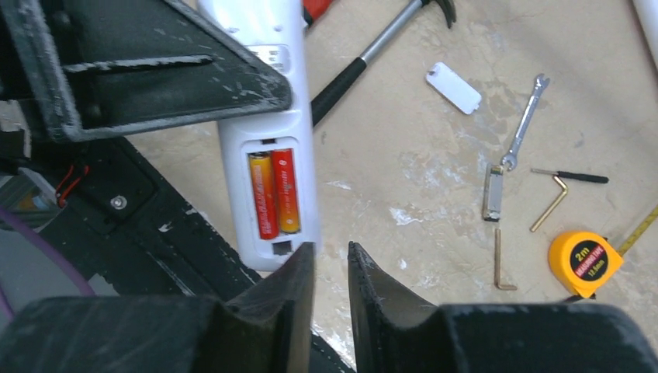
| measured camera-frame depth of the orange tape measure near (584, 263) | 33cm |
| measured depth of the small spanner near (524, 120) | 35cm |
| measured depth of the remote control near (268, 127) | 15cm |
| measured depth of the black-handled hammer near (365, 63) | 33cm |
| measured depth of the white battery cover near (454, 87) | 35cm |
